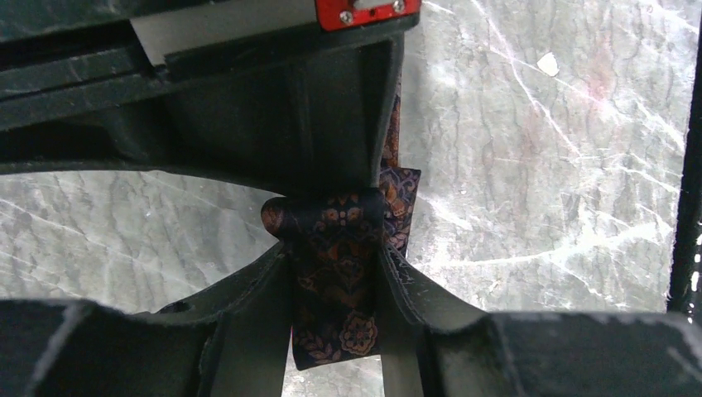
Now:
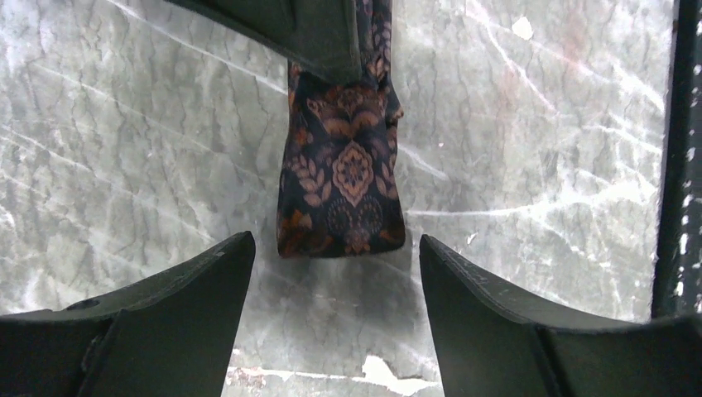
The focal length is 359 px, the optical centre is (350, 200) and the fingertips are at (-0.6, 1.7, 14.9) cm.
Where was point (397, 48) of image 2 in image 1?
[417, 89]
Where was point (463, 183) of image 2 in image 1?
[486, 231]
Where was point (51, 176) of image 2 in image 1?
[36, 242]
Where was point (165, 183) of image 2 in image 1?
[168, 244]
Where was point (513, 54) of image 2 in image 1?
[538, 93]
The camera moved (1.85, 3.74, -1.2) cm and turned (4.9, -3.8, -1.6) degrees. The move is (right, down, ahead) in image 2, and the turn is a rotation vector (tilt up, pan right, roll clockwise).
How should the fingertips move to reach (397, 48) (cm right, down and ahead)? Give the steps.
Match in image 1: (417, 89)
Lens distortion: small
Corrected for the turn = (417, 89) rotated by (-4.9, 3.8, 1.6) degrees = (443, 123)
Disparity in y = 123 − 48 = 75 px
Pixels from centre = 123 − 200 = -77 px
Depth = (focal length × move down − pixels from centre × move ahead) ÷ disparity = (359 × 3.74 − (-77) × (-1.2)) ÷ 75 = (1342.66 − 92.4) ÷ 75 = 1250.26 ÷ 75 = 16.7 cm
Right of the camera = (x − centre x) × depth ÷ focal length = (397 − 350) × 16.7 ÷ 359 = 2.2 cm
Down from the camera = (y − centre y) × depth ÷ focal length = (48 − 200) × 16.7 ÷ 359 = -7.1 cm
Offset = (right, down, depth) − fingertips = (2.2, -7.1, 16.7) − (-0.6, 1.7, 14.9) = (2.8, -8.8, 1.8) cm
Is that point where the fingertips would close? no
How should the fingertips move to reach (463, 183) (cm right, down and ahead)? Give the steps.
Match in image 1: (486, 231)
Lens distortion: small
Corrected for the turn = (486, 231) rotated by (-4.9, 3.8, 1.6) degrees = (514, 268)
Disparity in y = 268 − 183 = 85 px
Pixels from centre = 268 − 200 = 68 px
Depth = (focal length × move down − pixels from centre × move ahead) ÷ disparity = (359 × 3.74 − 68 × (-1.2)) ÷ 85 = (1342.66 − (-81.6)) ÷ 85 = 1424.26 ÷ 85 = 16.8 cm
Right of the camera = (x − centre x) × depth ÷ focal length = (463 − 350) × 16.8 ÷ 359 = 5.3 cm
Down from the camera = (y − centre y) × depth ÷ focal length = (183 − 200) × 16.8 ÷ 359 = -0.8 cm
Offset = (right, down, depth) − fingertips = (5.3, -0.8, 16.8) − (-0.6, 1.7, 14.9) = (5.9, -2.5, 1.9) cm
Is that point where the fingertips would close? no
